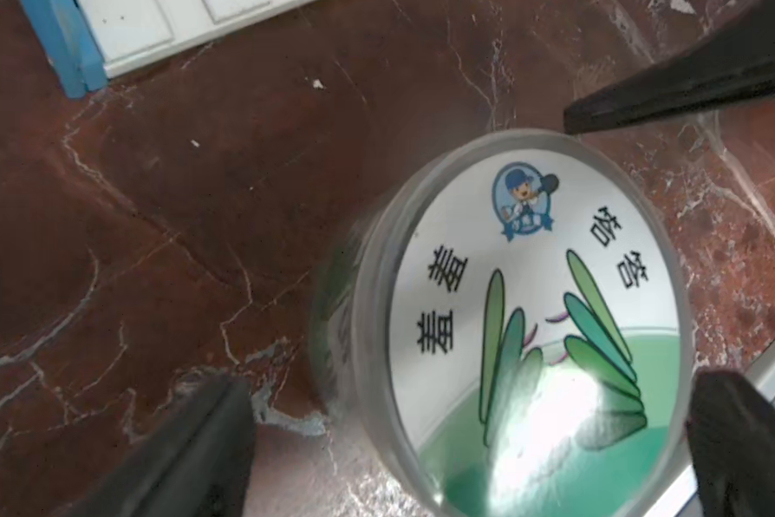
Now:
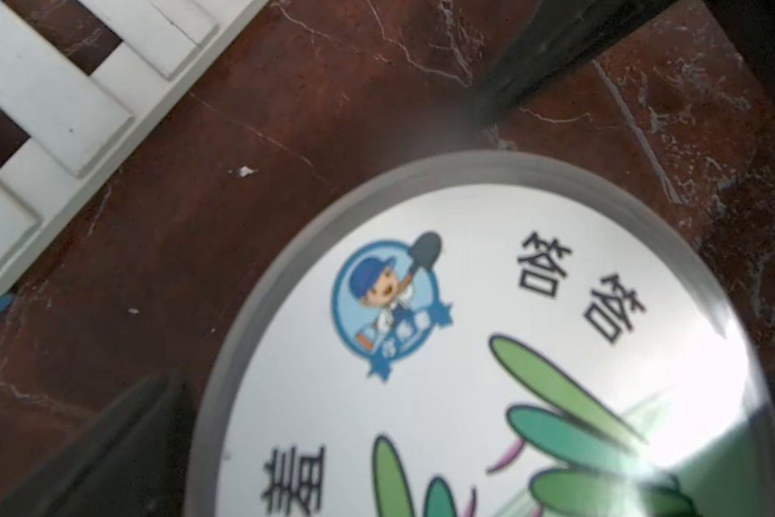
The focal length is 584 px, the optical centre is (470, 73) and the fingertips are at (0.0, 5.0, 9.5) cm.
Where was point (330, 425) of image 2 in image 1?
[474, 249]
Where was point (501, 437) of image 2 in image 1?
[558, 306]
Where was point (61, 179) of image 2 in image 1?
[201, 17]
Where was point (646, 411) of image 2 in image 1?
[631, 333]
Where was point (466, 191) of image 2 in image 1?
[576, 163]
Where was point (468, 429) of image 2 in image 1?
[543, 292]
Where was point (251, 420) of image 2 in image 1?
[434, 222]
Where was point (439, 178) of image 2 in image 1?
[562, 147]
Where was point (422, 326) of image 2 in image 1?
[536, 223]
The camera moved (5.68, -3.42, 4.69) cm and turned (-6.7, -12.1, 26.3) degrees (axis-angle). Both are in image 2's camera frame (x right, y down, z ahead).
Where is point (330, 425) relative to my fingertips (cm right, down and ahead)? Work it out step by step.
Same point in image 1: (474, 249)
Lens distortion: small
Without the rotation = (474, 249) rotated by (6.7, 12.1, -26.3) degrees = (657, 136)
Parallax in x = 657 - 330 = 327 px
Pixels from centre = 657 - 470 = 187 px
Depth = (focal length × move right - pixels from centre × move ahead) / parallax = (584 × 5.68 - 187 × 4.69) / 327 = (3317.12 - 877.03) / 327 = 2440.09 / 327 = 7.5 cm
Right of the camera ≈ -1.8 cm
Down from the camera ≈ 4.2 cm
Offset = (right, down, depth) - fingertips = (-1.8, 4.2, 7.5) - (0.0, 5.0, 9.5) = (-1.8, -0.8, -2.0) cm
If I closed now, would that point be between the fingertips? maybe
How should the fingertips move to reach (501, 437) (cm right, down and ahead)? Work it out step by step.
Same point in image 1: (558, 306)
Lens distortion: small
Without the rotation = (558, 306) rotated by (6.7, 12.1, -26.3) degrees = (766, 153)
Parallax in y = 153 - 437 = -284 px
Pixels from centre = 153 - 73 = 80 px
Depth = (focal length × move down - pixels from centre × move ahead) / parallax = (584 × (-3.42) - 80 × 4.69) / (-284) = (-1997.28 - 375.2) / (-284) = -2372.48 / (-284) = 8.4 cm
Right of the camera ≈ 0.5 cm
Down from the camera ≈ 4.9 cm
Offset = (right, down, depth) - fingertips = (0.5, 4.9, 8.4) - (0.0, 5.0, 9.5) = (0.5, -0.1, -1.1) cm
If I closed now, would that point be between the fingertips? yes
